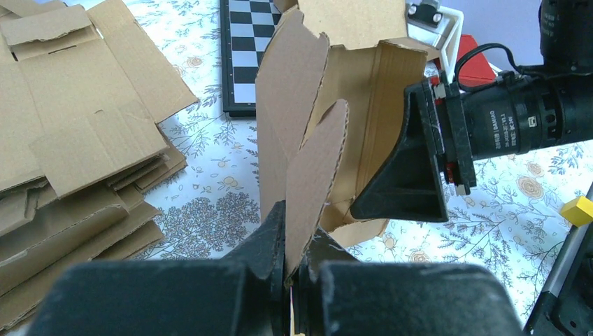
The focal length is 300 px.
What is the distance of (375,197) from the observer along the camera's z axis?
0.246 m

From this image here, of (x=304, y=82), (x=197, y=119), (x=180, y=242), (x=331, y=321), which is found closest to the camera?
(x=331, y=321)

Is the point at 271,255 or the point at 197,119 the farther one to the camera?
the point at 197,119

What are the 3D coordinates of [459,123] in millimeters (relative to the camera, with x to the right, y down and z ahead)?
(115, -34, 212)

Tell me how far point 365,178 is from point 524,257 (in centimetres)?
23.2

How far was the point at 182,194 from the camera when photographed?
32.6 centimetres

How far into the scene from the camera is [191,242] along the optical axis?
30.0cm

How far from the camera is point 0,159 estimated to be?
0.835 feet

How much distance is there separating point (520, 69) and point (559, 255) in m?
0.278

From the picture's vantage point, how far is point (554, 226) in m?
0.383

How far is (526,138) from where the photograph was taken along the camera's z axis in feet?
0.695

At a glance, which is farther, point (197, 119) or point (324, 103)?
point (197, 119)

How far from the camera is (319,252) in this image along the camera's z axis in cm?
8.3

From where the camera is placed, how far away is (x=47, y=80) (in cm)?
32.0

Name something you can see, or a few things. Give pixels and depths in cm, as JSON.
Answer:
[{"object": "paper box", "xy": [290, 98], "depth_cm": 12.7}]

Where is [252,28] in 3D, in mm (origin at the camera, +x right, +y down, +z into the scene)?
(-72, -229, 480)

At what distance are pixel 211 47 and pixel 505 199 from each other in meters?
0.477

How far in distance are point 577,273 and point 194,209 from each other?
437 mm
